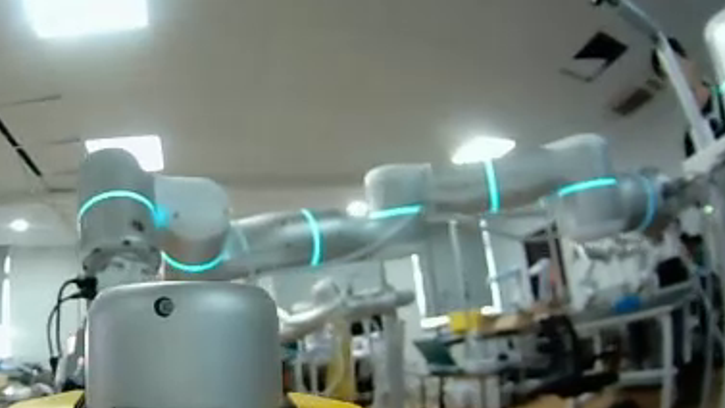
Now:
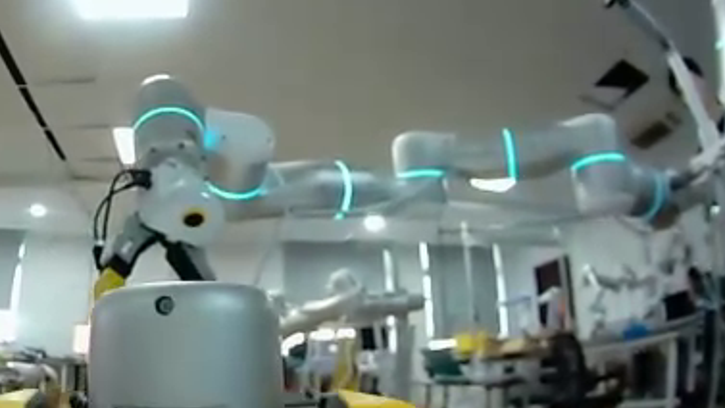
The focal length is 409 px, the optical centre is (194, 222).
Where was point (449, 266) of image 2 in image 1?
[436, 244]
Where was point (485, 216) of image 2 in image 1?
hidden
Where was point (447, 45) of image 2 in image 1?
[419, 31]
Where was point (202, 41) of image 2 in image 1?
[166, 48]
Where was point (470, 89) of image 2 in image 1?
[445, 72]
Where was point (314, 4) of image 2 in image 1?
[278, 2]
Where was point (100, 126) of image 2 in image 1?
[72, 140]
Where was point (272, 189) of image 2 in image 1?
[234, 253]
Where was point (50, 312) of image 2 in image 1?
[44, 323]
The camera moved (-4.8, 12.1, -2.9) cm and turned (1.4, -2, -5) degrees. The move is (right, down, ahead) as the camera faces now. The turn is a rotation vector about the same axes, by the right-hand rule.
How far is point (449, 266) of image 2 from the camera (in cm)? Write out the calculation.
Same point in image 1: (436, 244)
Lens distortion: too large to triangulate
Depth by eye ≈ 467.3 cm
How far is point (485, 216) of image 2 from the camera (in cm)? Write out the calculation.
Same point in image 1: hidden, so can't triangulate
Depth by eye ≈ 433.3 cm
